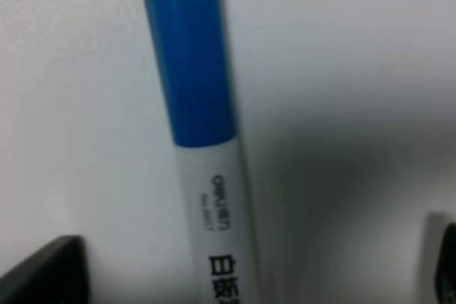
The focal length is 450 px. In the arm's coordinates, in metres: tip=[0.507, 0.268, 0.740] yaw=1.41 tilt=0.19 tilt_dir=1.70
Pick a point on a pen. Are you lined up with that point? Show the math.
Pen: pixel (182, 2)
Going straight down, the gripper lands at: (256, 263)
Offset right in the image ≈ -0.017 m
Offset up in the image ≈ 0.068 m
Image right, in the arm's axes = (cos(yaw), sin(yaw)) = (cos(1.41), sin(1.41)) = (0.160, 0.987)
Image up, in the arm's axes = (-sin(yaw), cos(yaw)) = (-0.987, 0.160)
Move = offset right × image right + offset up × image up = -0.017 × (0.160, 0.987) + 0.068 × (-0.987, 0.160) = (-0.070, -0.006) m
New position = tip + move = (0.507, 0.268) + (-0.070, -0.006) = (0.437, 0.262) m
Length of the move = √((-0.070)² + (-0.006)²) = 0.070 m
Lined up (within 0.02 m)? 0.070 ≥ 0.02, so no
